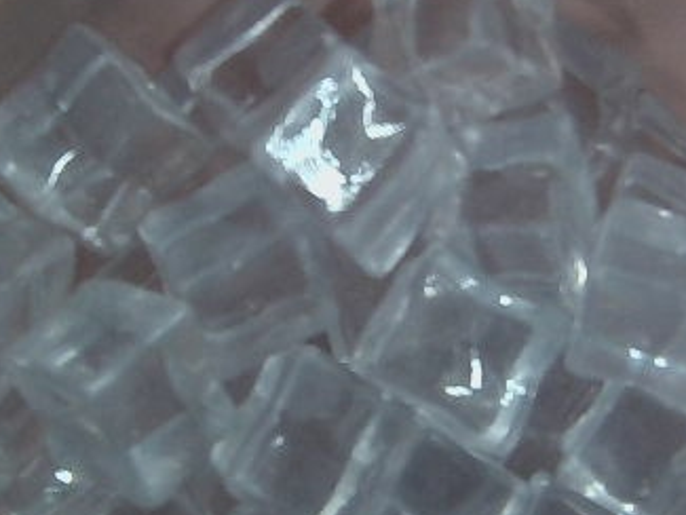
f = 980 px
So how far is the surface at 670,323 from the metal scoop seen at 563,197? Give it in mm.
not in frame
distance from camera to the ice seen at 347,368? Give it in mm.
roughly 147 millimetres
